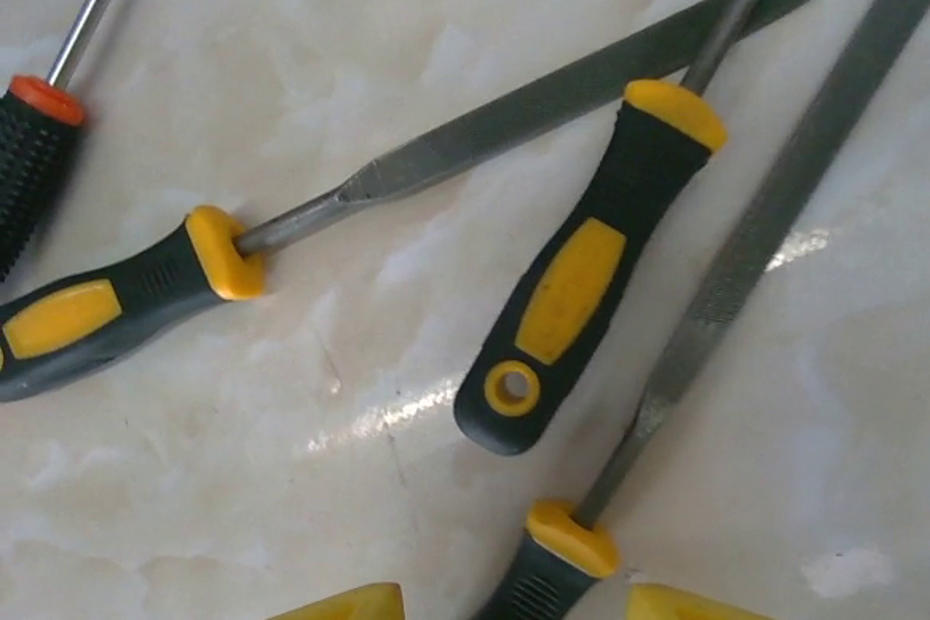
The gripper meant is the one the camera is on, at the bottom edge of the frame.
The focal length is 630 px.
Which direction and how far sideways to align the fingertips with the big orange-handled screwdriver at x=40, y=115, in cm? 8.4cm left
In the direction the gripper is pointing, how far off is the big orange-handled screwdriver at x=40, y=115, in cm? ~5.1cm
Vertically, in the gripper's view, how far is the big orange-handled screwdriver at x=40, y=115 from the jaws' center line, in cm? 6.6cm up
